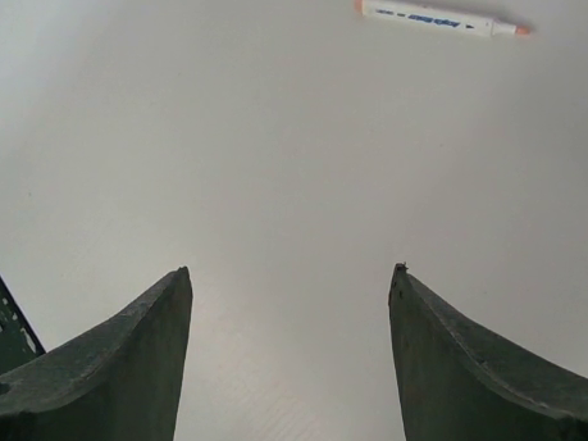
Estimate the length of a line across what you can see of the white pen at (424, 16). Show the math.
Real span ≈ 11.1 cm
Endpoints: (355, 4), (527, 34)
Apparent span = √((527 - 355)² + (34 - 4)²) = 175 px
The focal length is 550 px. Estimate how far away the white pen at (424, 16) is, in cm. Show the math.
Distance = focal length × real span / apparent span = 550 × 11.1 / 175 = 34.9 cm
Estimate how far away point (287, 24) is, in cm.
39.4
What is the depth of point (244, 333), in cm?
36.8
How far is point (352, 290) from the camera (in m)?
0.343
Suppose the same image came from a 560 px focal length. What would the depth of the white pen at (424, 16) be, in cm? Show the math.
Distance = focal length × real span / apparent span = 560 × 11.1 / 175 = 35.5 cm
